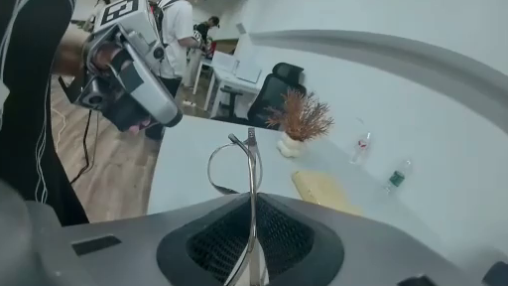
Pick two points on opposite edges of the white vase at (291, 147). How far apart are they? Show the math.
Physical span ≈ 10.4 cm
Endpoints: (278, 141), (301, 153)
Span in pixels = √((301 − 278)² + (153 − 141)²) = 26 px
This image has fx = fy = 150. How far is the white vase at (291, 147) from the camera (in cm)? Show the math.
Depth = focal length × physical span / span in pixels = 150 × 10.4 / 26 = 60.0 cm
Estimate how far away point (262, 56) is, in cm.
210.3
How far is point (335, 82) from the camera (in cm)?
101.5
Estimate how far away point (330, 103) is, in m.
1.041
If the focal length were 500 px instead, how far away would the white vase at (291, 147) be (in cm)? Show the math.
Depth = focal length × physical span / span in pixels = 500 × 10.4 / 26 = 200.0 cm
